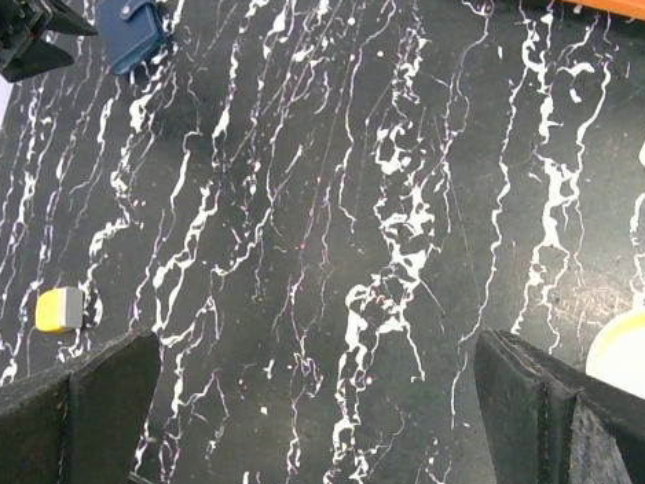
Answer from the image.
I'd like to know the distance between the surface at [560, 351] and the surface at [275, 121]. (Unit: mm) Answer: 314 millimeters
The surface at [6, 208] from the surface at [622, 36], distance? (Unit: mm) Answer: 688 millimeters
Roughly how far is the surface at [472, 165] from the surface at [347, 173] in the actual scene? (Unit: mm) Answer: 105 millimeters
